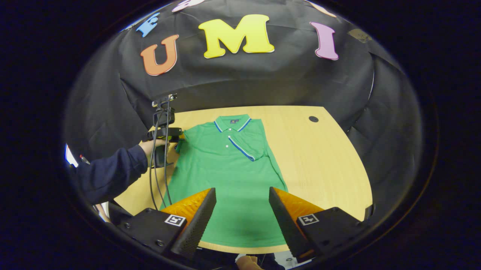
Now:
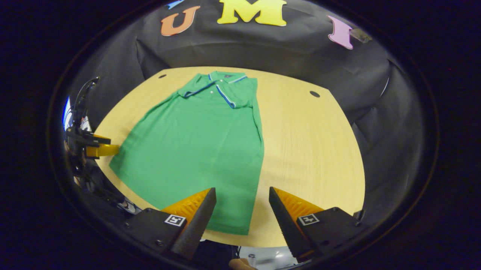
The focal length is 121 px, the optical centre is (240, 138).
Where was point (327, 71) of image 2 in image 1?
[319, 91]
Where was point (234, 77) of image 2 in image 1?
[240, 121]
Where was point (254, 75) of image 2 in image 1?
[256, 114]
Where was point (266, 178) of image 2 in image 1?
hidden
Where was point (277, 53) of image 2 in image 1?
[270, 86]
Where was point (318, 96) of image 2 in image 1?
[317, 120]
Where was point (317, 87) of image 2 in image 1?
[313, 109]
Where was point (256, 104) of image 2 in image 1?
[270, 151]
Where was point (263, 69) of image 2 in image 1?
[261, 103]
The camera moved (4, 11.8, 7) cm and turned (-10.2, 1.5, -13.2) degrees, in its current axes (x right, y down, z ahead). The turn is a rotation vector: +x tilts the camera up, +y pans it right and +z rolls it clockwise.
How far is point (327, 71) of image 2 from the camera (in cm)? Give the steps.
Match in image 1: (319, 91)
Lens distortion: too large to triangulate
Depth by eye ≈ 42.6 cm
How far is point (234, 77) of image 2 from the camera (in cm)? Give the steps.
Match in image 1: (240, 121)
Lens distortion: too large to triangulate
Depth by eye ≈ 48.1 cm
